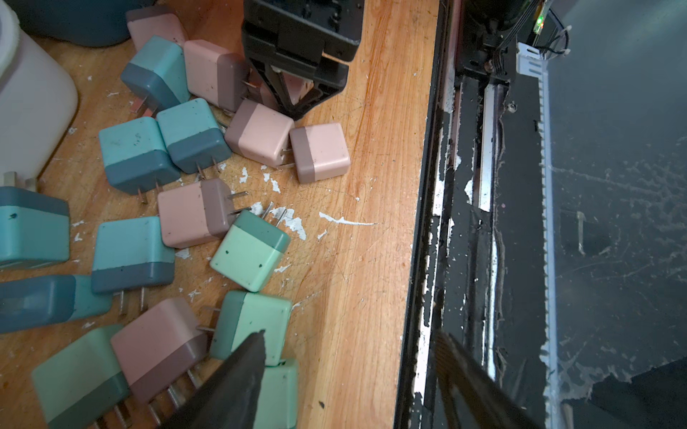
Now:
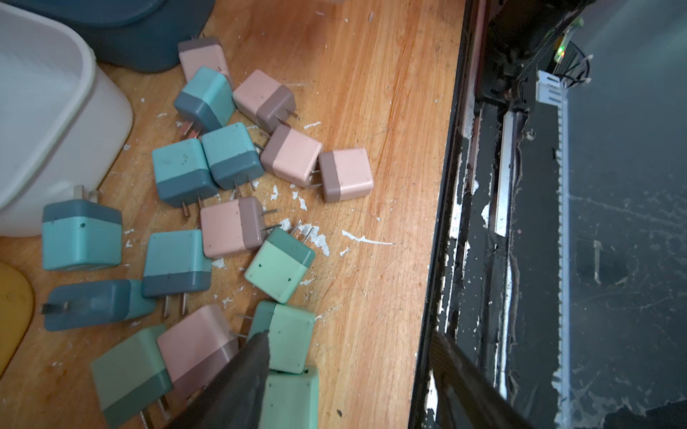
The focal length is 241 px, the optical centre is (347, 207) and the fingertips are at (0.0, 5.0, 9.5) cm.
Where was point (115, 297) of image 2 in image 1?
[54, 294]
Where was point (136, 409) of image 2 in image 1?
[88, 419]
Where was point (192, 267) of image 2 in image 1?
[149, 257]
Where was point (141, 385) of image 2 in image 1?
[93, 391]
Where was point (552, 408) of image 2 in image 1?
[541, 382]
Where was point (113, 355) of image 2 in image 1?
[58, 361]
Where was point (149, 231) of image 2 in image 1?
[101, 221]
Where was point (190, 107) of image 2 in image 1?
[140, 81]
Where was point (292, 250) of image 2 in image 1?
[262, 234]
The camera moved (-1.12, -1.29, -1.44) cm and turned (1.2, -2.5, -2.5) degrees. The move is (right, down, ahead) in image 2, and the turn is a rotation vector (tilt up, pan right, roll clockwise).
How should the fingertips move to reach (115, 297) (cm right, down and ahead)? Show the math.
Match in image 1: (54, 294)
Lens distortion: small
Without the rotation = (54, 294) rotated by (-1.2, 2.5, 2.5) degrees = (73, 283)
Disparity in x = 73 - 115 = -42 px
Pixels from centre = 73 - 347 = -274 px
Depth = (focal length · move right - pixels from centre · move ahead) / disparity = (241 · (-1.12) - (-274) · (-1.44)) / (-42) = (-269.92 - 394.56) / (-42) = -664.48 / (-42) = 15.8 cm
Right of the camera ≈ -15.3 cm
Down from the camera ≈ 5.5 cm
From the fingertips = (right, down, depth) - fingertips = (-15.3, 5.5, 15.8) - (0.0, 5.0, 9.5) = (-15.3, 0.5, 6.3) cm
Between the fingers? no
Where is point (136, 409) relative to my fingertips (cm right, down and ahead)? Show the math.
Match in image 1: (88, 419)
Lens distortion: small
Without the rotation = (88, 419) rotated by (-1.2, 2.5, 2.5) degrees = (97, 407)
Disparity in x = 97 - 136 = -39 px
Pixels from centre = 97 - 347 = -250 px
Depth = (focal length · move right - pixels from centre · move ahead) / disparity = (241 · (-1.12) - (-250) · (-1.44)) / (-39) = (-269.92 - 360) / (-39) = -629.92 / (-39) = 16.2 cm
Right of the camera ≈ -14.2 cm
Down from the camera ≈ 12.7 cm
From the fingertips = (right, down, depth) - fingertips = (-14.2, 12.7, 16.2) - (0.0, 5.0, 9.5) = (-14.2, 7.7, 6.7) cm
Between the fingers? no
